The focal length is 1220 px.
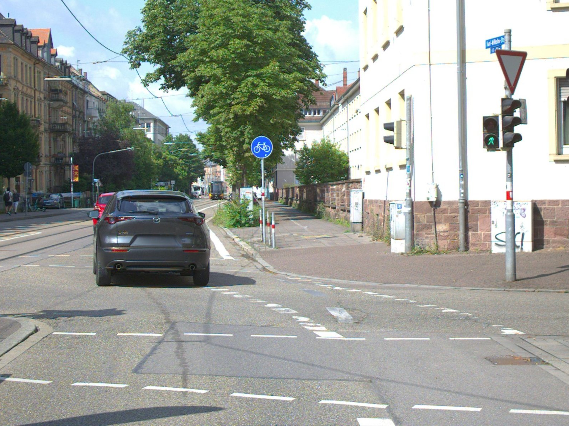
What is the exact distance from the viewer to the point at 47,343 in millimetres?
12103

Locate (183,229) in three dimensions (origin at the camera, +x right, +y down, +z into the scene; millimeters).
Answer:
(-1524, 249, 18398)

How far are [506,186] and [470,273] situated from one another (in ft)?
11.2

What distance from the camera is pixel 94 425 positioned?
26.3 ft

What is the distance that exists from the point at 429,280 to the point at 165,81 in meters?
47.6

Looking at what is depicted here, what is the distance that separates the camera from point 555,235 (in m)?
24.2

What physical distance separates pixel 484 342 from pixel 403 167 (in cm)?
1654

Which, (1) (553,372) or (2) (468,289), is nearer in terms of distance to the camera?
(1) (553,372)

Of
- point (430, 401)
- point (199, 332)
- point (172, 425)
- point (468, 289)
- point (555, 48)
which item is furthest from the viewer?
point (555, 48)

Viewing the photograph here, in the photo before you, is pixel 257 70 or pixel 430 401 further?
pixel 257 70

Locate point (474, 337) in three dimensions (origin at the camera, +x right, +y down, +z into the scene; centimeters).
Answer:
(205, 134, 1316)

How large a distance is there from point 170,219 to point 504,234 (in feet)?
27.7

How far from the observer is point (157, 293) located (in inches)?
707

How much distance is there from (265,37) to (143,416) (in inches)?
1839

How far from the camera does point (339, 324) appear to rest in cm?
1426

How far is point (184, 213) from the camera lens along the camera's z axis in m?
18.5

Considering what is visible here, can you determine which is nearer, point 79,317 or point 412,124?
point 79,317

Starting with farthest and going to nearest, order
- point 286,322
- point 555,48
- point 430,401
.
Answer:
point 555,48
point 286,322
point 430,401

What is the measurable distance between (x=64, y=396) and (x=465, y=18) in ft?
56.5

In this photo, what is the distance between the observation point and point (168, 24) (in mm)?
62204

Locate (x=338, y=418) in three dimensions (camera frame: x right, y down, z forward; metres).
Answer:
(0.38, 1.42, 8.49)

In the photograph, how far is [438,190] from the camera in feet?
81.5

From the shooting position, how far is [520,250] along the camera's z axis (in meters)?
24.0
